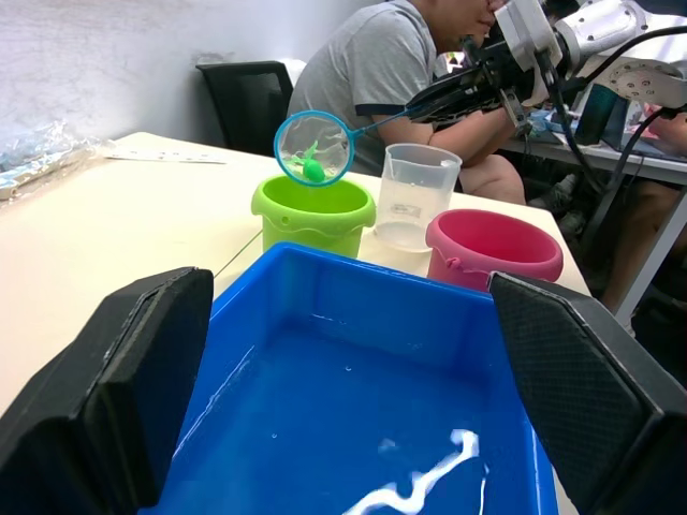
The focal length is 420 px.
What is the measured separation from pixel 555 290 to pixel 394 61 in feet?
2.935

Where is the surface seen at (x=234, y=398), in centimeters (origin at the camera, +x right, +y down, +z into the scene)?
(-6.8, 9.3, 28.0)

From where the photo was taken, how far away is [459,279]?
1.128 feet

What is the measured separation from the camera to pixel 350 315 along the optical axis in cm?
31.9

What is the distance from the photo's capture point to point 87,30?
73.1 cm

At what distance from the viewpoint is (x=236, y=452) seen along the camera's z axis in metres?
0.246

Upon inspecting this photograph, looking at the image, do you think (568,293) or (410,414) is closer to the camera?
(568,293)

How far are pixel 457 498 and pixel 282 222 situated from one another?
0.775 ft

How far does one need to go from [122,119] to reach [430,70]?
2.158ft

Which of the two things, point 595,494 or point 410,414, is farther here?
point 410,414

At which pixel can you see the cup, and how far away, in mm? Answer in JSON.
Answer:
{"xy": [418, 195], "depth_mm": 504}

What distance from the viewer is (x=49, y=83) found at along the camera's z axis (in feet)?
2.215

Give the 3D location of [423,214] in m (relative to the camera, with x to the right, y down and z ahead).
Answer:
(0.106, -0.054, 0.519)

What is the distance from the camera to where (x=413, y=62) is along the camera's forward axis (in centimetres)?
87.4

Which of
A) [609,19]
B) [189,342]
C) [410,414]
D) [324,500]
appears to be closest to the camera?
[189,342]

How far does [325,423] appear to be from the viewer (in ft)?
0.892

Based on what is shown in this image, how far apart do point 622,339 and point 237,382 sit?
0.851 ft

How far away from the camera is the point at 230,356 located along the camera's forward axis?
275 millimetres
